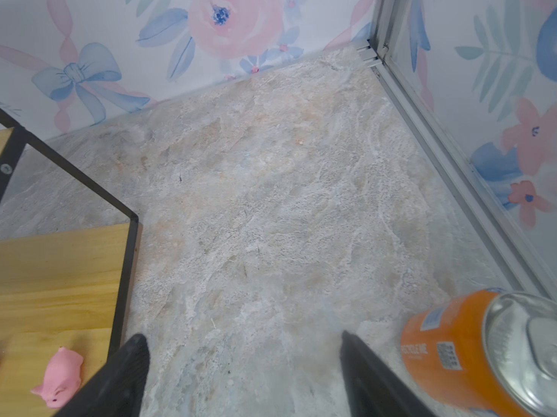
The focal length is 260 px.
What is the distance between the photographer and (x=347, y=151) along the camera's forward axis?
1.127 ft

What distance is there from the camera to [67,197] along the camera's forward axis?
36.0 centimetres

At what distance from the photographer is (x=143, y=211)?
336 millimetres

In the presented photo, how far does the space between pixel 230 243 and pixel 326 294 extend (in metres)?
0.119

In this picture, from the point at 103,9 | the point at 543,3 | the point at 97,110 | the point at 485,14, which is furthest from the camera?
the point at 97,110

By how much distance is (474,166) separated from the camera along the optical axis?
363mm

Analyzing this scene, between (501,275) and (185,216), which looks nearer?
(501,275)

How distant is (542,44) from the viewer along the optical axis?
259 mm

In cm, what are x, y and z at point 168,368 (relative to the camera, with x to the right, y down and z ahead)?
(-11.3, 15.4, 25.3)

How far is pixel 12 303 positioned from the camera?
28.3 cm

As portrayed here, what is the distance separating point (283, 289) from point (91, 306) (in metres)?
0.223

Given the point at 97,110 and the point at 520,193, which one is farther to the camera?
the point at 97,110

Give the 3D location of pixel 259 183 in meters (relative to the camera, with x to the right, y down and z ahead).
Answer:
(-0.028, -0.031, 0.337)

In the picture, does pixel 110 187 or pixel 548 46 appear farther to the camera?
pixel 110 187

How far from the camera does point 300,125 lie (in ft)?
1.220

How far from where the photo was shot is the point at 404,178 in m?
0.319

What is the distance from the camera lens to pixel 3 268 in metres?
0.305

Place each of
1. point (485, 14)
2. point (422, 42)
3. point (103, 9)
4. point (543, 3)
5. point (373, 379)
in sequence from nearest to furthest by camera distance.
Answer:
point (373, 379), point (543, 3), point (485, 14), point (103, 9), point (422, 42)

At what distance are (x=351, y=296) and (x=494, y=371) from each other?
0.135 meters

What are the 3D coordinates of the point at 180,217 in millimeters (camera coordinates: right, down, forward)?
(-132, 11, 327)

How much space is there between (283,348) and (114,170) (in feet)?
1.120

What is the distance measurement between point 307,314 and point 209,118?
30.5 centimetres

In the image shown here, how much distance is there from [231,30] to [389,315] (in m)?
0.424
